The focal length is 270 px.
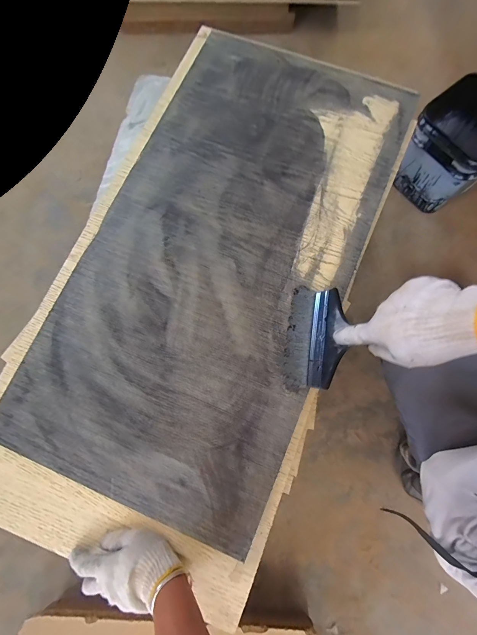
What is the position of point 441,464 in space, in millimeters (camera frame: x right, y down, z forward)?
(294, 213, 356)

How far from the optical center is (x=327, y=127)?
575 millimetres

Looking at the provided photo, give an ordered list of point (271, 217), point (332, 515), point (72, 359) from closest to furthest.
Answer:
point (72, 359) < point (271, 217) < point (332, 515)

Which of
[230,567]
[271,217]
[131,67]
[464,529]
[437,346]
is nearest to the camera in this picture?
[437,346]

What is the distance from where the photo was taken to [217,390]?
17.85 inches

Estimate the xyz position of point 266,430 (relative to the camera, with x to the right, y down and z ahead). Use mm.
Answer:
(49, 188, 430)

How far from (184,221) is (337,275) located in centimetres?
30.2

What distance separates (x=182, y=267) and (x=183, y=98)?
1.203 feet

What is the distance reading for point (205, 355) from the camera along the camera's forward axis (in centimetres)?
47.1

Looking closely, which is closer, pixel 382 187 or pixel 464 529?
pixel 464 529

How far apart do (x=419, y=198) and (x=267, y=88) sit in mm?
507

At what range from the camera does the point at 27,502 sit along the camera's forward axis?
45.1cm

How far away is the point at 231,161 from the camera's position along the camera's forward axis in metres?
0.566

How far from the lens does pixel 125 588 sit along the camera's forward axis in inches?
14.30

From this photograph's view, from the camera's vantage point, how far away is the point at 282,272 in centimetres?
50.1

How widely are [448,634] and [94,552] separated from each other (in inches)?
30.02

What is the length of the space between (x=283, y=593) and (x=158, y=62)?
156.9 cm

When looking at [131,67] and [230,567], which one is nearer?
[230,567]

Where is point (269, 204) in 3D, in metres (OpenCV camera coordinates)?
(0.064, -0.210, 0.540)

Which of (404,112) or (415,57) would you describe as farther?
(415,57)

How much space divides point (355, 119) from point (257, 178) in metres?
0.236

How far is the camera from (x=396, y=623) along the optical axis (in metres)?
0.528

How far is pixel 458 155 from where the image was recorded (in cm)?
62.9
